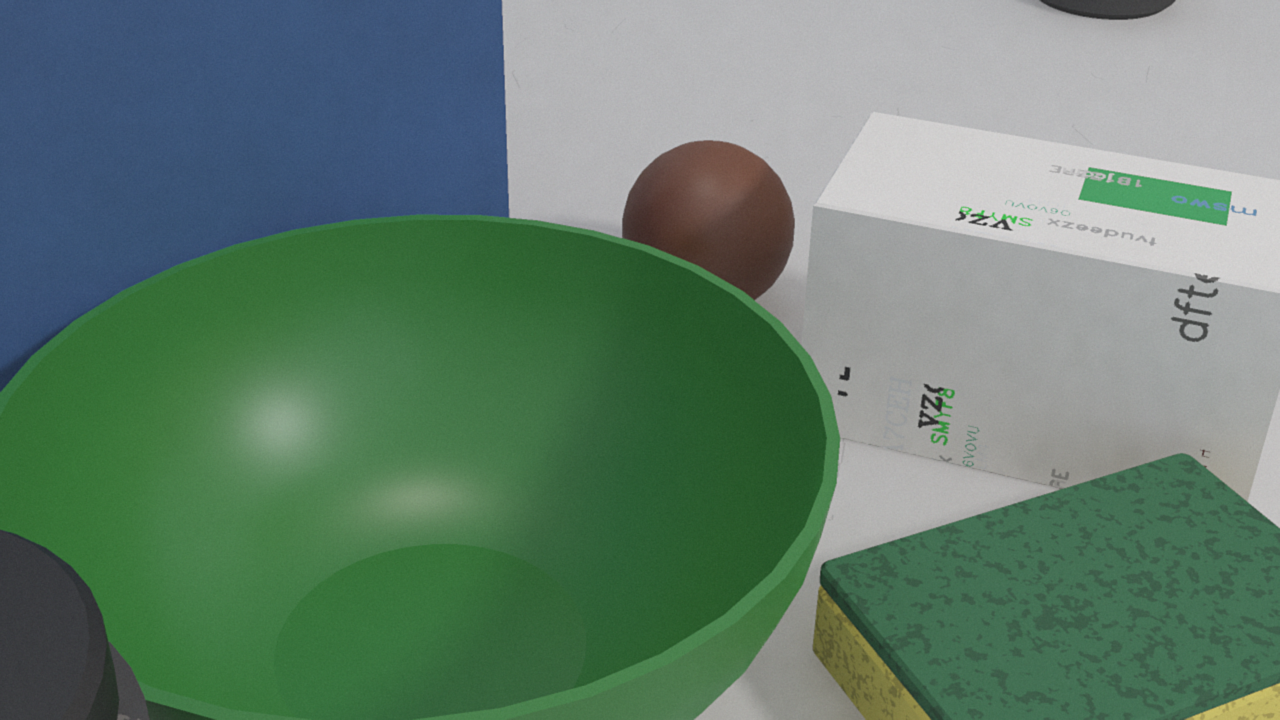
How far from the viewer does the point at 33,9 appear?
0.36m

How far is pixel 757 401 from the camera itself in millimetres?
399

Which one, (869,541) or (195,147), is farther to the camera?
(869,541)

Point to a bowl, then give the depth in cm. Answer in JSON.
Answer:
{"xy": [427, 474], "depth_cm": 43.9}

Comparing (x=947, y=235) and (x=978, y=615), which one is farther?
(x=947, y=235)

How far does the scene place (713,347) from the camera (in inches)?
16.26

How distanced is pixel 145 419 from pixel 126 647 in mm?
65

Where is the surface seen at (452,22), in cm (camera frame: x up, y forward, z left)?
(9.3, 44.3, 5.2)

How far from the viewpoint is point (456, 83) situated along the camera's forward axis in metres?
0.45

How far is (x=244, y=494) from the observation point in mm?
420

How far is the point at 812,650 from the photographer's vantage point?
401 millimetres

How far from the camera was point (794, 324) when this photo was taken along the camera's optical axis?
0.53m

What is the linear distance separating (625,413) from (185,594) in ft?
0.40

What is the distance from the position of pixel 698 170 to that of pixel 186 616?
21.0 centimetres

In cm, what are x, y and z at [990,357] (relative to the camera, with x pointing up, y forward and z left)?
(0.1, 44.3, -9.7)

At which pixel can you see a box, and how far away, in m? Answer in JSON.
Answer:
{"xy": [1044, 304], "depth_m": 0.429}

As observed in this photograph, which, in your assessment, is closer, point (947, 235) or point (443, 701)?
point (443, 701)

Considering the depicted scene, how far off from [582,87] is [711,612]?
35.5cm

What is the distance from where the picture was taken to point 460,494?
0.44 metres
